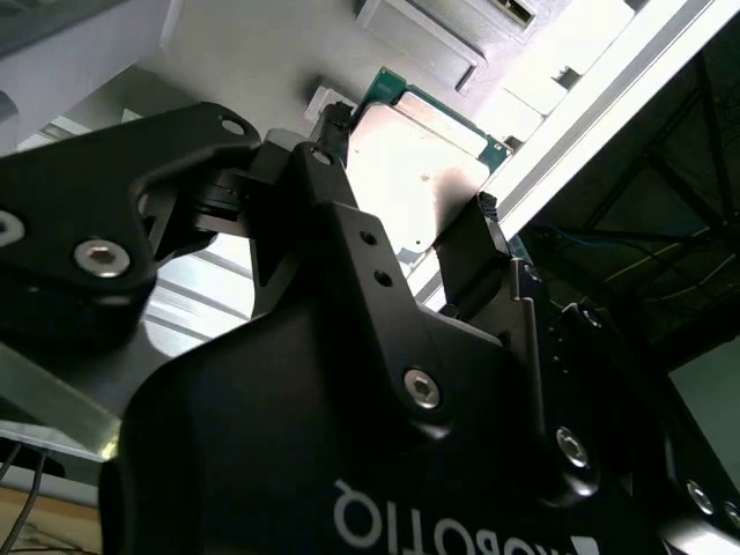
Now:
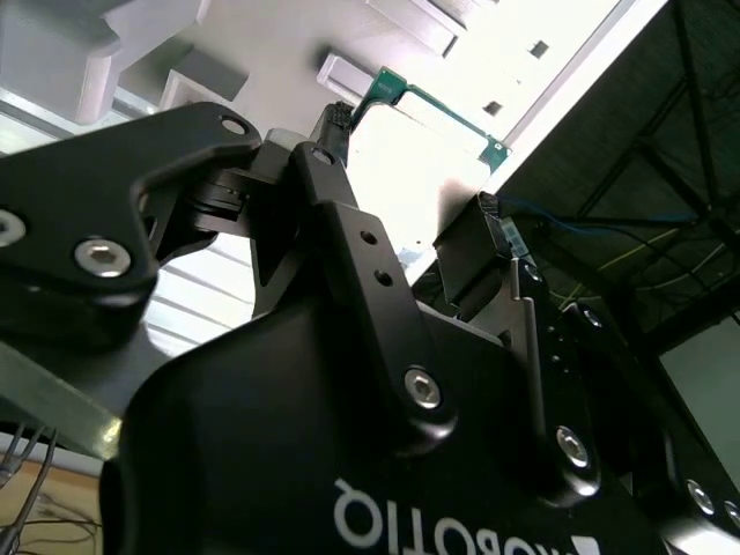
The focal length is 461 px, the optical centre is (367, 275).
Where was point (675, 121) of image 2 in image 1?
[686, 131]
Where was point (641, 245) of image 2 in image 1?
[647, 257]
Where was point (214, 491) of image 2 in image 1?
on the gripper
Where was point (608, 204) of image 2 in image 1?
[616, 214]
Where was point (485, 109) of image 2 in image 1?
hidden
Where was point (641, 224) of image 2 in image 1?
[651, 238]
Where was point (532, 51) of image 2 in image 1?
[559, 80]
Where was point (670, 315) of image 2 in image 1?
[677, 326]
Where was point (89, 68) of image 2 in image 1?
out of view
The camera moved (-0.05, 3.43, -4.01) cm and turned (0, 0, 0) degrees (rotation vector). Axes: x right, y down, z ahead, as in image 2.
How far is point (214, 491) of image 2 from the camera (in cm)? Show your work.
Match in image 1: it moves with the camera, so can't triangulate
Depth ≈ 5.3 cm
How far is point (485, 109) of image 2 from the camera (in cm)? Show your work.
Match in image 1: hidden, so can't triangulate
Depth ≈ 28.5 cm
